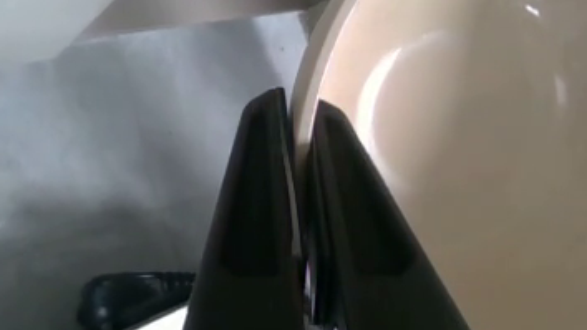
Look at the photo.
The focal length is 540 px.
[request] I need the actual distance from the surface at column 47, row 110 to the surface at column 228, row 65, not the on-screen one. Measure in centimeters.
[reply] around 29.9 cm
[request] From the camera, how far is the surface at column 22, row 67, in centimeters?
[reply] around 69.7 cm
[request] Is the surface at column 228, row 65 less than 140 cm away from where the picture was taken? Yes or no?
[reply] yes
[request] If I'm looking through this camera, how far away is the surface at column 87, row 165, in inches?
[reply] around 29.2 in
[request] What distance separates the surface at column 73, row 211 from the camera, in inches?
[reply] around 28.7 in
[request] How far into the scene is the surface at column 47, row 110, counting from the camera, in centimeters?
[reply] around 71.4 cm
